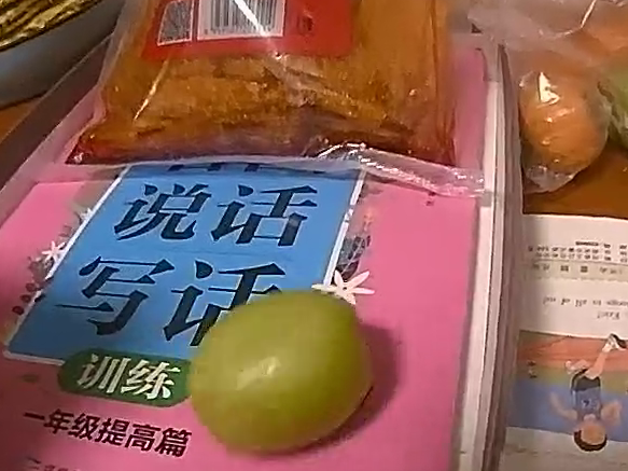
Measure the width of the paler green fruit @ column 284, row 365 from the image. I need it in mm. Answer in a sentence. From the image, the width of the paler green fruit @ column 284, row 365 is estimated at 47 millimeters.
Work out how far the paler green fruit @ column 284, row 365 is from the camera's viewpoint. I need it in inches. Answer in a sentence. From the viewpoint of this photo, the paler green fruit @ column 284, row 365 is 6.3 inches away.
